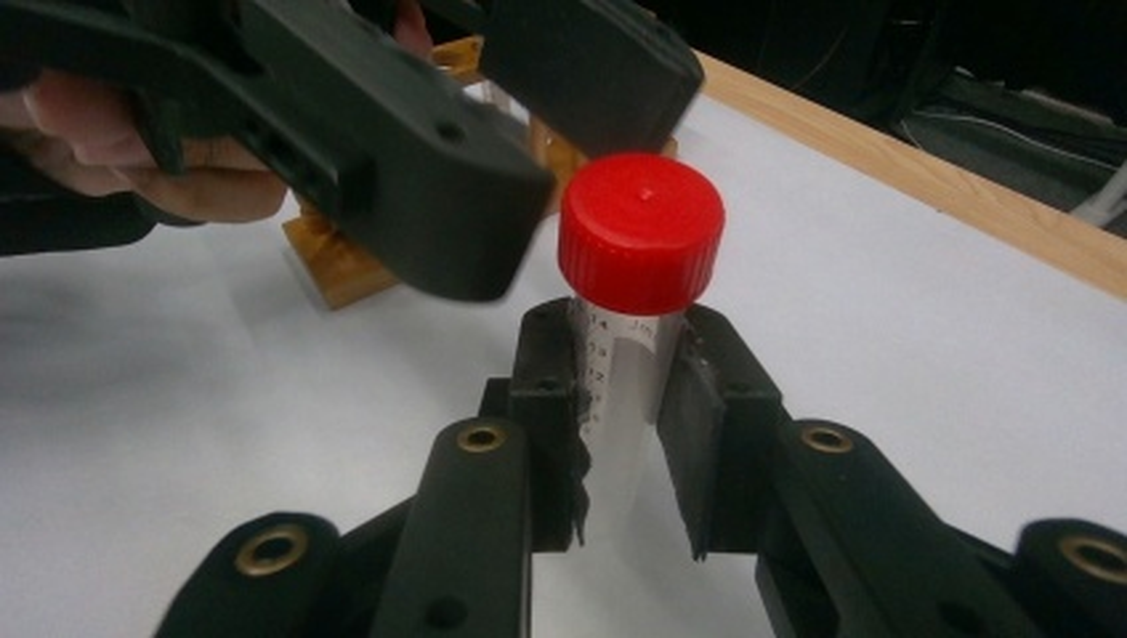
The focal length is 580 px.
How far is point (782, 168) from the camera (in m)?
0.383
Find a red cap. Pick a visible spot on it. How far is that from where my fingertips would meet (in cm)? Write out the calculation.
Where the fingertips would meet: pixel (608, 352), depth ≈ 11.2 cm
Red cap: pixel (644, 206), depth ≈ 6.0 cm
Ahead = object depth - fingertip depth = 6.0 - 11.2 = -5.2 cm
Right of the fingertips ≈ 0.0 cm
Down from the fingertips ≈ -1.8 cm
Distance = sqrt(ahead^2 + right^2 + down^2) = sqrt((-5.2)^2 + 0.0^2 + (-1.8)^2) = 5.5 cm
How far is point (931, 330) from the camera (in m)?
0.283
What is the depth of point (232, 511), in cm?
22.0
